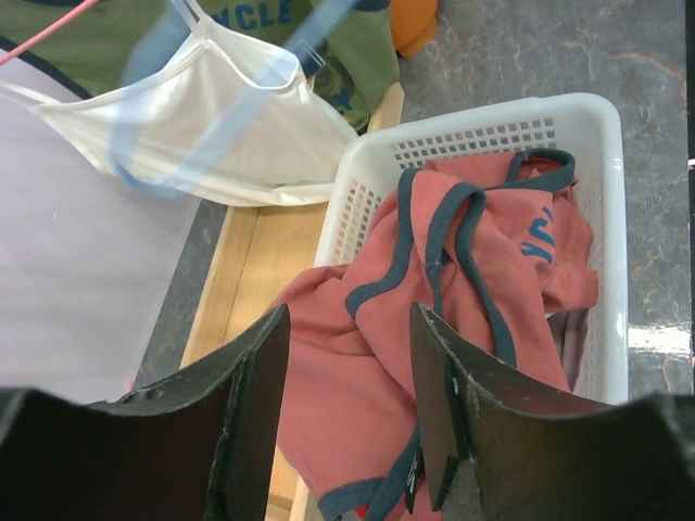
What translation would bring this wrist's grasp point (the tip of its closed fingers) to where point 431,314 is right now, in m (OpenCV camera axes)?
(0.025, -0.003, -0.019)

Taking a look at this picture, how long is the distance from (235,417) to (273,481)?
1.509ft

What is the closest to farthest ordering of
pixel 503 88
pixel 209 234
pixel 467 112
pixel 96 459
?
pixel 96 459, pixel 467 112, pixel 503 88, pixel 209 234

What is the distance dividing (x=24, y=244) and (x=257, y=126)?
394 mm

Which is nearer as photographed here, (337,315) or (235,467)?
(235,467)

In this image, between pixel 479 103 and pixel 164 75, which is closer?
pixel 164 75

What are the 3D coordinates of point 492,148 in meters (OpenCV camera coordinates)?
(0.137, -0.113, 0.419)

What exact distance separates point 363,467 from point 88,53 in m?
0.47

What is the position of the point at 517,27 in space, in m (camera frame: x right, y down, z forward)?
(0.216, -0.310, 0.556)

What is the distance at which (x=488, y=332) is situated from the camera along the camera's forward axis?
0.940 feet

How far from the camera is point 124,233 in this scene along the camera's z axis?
67.2 cm

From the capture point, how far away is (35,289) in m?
0.57

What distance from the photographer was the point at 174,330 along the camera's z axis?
2.204ft

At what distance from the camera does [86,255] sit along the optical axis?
0.63 meters

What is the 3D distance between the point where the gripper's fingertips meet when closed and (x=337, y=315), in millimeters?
203

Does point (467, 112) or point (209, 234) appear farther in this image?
point (209, 234)

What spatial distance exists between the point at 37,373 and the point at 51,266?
0.15 metres

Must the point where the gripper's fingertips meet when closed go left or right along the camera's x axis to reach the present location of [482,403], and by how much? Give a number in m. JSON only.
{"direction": "right", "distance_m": 0.023}

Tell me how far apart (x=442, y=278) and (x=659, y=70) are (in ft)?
1.17

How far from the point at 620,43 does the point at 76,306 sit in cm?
78.6

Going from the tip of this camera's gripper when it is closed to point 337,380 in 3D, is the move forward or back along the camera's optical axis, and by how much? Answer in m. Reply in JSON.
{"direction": "forward", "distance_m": 0.164}

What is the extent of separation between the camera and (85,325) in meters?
0.63

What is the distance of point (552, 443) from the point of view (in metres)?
0.05

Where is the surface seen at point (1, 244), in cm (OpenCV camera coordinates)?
(-45.5, -2.2, 54.3)

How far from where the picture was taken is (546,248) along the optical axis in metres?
0.31

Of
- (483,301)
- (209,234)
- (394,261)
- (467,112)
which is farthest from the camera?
(209,234)

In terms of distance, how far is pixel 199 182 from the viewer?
49.5 cm
